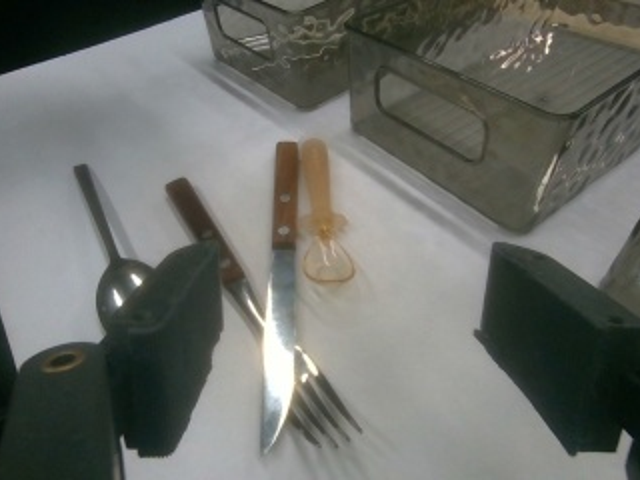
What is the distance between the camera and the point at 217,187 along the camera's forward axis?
29.3 centimetres

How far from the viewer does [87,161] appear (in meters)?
0.324

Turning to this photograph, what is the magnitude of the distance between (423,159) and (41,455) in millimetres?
256

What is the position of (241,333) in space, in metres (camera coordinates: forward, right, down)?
(0.215, -0.039, 0.046)

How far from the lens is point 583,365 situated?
72mm

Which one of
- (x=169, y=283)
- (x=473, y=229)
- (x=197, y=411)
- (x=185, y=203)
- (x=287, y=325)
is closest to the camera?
(x=169, y=283)

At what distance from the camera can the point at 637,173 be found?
10.63 inches

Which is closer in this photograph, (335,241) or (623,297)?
(623,297)

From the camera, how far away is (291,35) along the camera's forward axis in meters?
0.302

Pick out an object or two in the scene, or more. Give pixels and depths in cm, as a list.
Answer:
- wood-handled knife (283, 291): 22.5 cm
- small amber spoon (321, 219): 25.3 cm
- wood-handled fork (235, 279): 22.7 cm
- steel spoon (121, 285): 22.3 cm

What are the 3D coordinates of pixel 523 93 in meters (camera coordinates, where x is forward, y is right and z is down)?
(0.337, 0.157, -0.114)

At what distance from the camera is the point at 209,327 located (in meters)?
0.090

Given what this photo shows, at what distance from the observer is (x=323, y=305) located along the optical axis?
22.2 cm

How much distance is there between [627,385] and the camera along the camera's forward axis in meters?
0.070

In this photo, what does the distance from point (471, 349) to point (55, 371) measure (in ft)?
0.585

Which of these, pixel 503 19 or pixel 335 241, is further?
pixel 503 19

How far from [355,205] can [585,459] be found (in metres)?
0.168

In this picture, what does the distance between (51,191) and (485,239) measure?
0.290m
